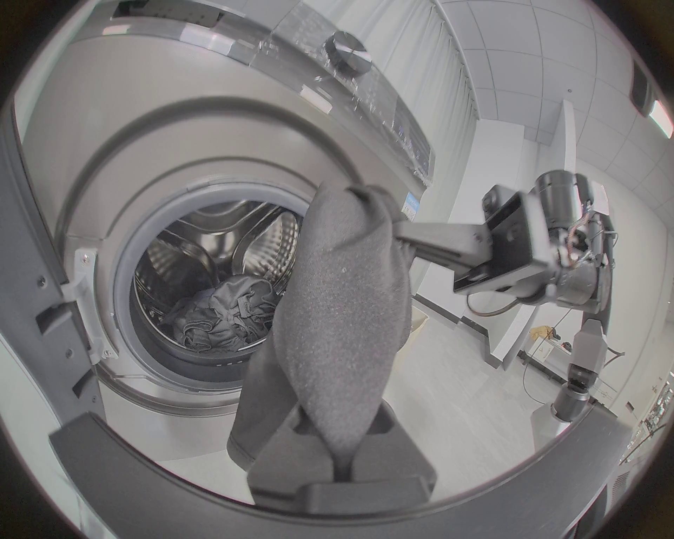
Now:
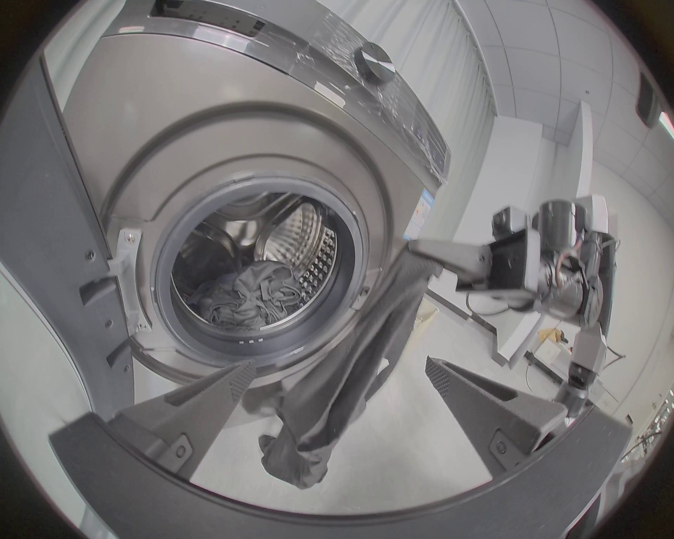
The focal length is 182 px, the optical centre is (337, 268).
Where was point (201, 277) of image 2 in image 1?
[178, 293]
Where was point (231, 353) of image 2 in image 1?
[206, 379]
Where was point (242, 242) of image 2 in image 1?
[220, 256]
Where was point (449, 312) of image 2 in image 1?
[439, 317]
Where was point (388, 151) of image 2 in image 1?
[367, 151]
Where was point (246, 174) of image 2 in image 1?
[204, 180]
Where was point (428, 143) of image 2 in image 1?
[410, 142]
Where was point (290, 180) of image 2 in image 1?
[254, 186]
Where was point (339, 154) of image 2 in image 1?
[313, 155]
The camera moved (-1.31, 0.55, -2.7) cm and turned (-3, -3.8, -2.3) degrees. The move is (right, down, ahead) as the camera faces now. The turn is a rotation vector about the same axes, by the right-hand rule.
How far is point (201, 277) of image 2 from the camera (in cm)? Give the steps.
Same point in image 1: (178, 293)
Lens distortion: too large to triangulate
Depth by eye ≈ 45.1 cm
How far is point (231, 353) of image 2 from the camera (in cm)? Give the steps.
Same point in image 1: (206, 379)
Lens distortion: too large to triangulate
Depth by eye ≈ 26.9 cm
